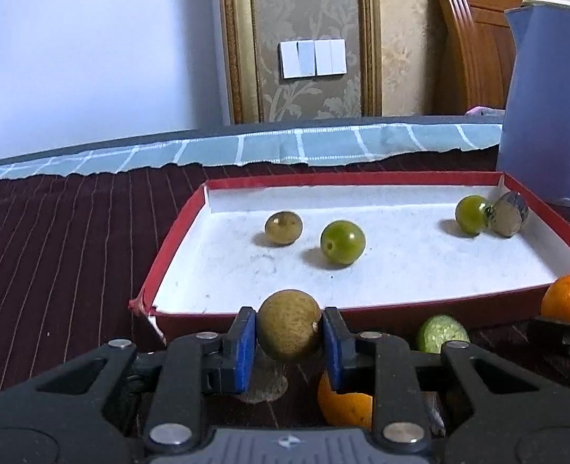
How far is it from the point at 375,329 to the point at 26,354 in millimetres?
234

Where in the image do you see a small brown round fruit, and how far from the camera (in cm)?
[289,331], 13.7 cm

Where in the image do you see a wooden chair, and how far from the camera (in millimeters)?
(467, 43), 962 millimeters

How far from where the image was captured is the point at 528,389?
69mm

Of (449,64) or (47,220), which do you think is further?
(449,64)

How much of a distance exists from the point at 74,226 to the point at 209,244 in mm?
172

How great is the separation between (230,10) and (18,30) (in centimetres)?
52.7

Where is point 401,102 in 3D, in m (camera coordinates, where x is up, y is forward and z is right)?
(0.379, 1.097, 0.344)

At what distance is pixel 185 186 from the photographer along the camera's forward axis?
1.513ft

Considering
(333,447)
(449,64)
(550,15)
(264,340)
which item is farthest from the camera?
(449,64)

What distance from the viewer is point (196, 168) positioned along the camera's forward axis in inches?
19.68

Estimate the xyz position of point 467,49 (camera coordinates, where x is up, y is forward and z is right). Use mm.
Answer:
(520, 966, 523)

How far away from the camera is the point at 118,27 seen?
795 mm

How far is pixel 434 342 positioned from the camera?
19.6 cm

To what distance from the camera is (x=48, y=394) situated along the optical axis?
0.065 metres

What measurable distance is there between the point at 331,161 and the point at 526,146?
25.2 centimetres

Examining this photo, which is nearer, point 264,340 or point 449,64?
point 264,340

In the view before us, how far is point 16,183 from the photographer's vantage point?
521 mm

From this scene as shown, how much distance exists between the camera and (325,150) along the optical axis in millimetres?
554
